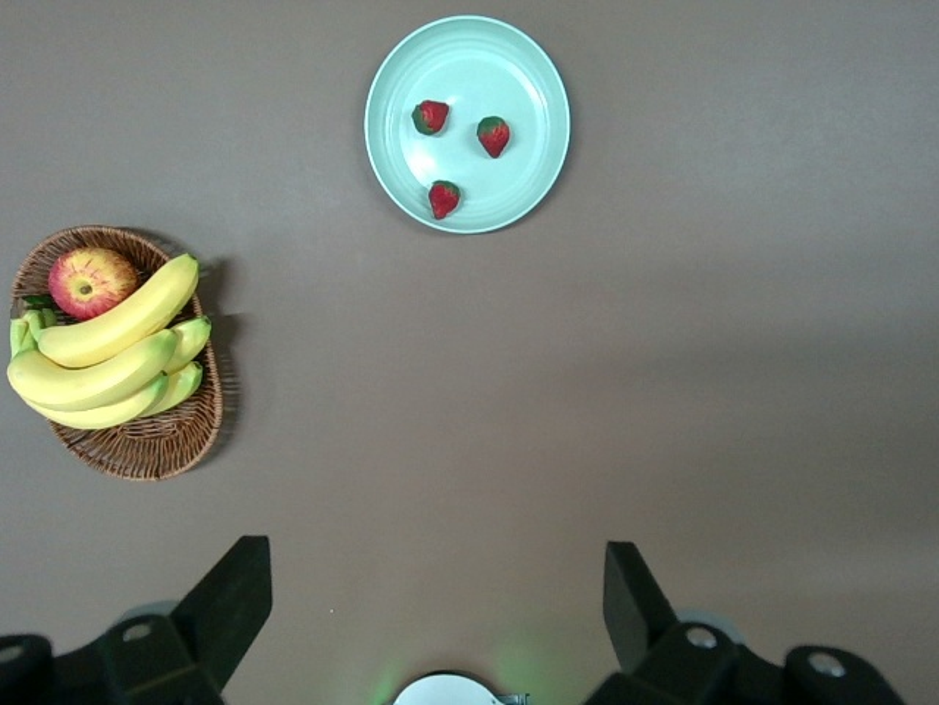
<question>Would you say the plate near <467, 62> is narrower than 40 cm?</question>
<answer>yes</answer>
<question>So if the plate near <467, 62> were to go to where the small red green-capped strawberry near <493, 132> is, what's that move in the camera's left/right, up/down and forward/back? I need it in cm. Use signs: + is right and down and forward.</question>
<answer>(+2.5, +7.4, -1.2)</answer>
